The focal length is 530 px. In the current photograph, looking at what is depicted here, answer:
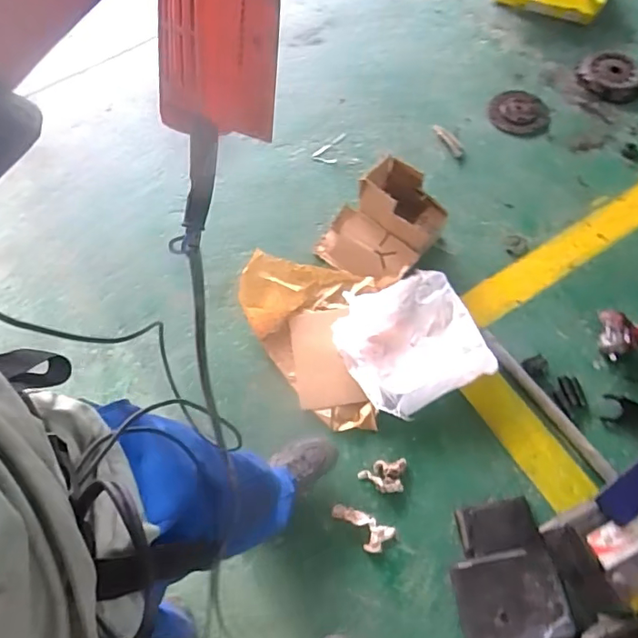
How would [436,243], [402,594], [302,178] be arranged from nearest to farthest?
[402,594] → [436,243] → [302,178]

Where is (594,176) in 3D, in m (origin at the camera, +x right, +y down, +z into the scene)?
(0.841, -0.433, 1.603)

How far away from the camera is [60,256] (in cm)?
153.8

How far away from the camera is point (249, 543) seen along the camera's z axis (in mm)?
901

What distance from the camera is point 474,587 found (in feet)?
3.70

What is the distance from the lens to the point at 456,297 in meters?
1.39

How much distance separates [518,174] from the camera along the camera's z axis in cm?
161.7

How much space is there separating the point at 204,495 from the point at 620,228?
1.45 m

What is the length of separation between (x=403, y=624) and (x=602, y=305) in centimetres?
94.5

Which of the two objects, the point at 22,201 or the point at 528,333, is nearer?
the point at 528,333

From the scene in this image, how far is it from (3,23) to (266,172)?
56.05 inches

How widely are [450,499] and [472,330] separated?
417 mm

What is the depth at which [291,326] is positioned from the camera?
1.42 metres

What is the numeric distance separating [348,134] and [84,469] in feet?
4.89

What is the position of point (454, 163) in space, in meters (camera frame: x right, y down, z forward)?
(0.419, -0.480, 1.620)

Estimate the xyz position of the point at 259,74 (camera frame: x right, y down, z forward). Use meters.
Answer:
(-0.030, -0.122, 0.263)

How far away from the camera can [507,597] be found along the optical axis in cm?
110.1

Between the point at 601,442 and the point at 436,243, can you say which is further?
the point at 436,243

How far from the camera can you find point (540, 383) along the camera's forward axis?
1325 millimetres

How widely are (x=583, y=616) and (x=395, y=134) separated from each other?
1370mm

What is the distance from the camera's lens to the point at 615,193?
1.57 m

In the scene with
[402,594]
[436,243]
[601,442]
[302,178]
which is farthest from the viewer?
[302,178]

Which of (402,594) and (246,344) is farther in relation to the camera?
(246,344)
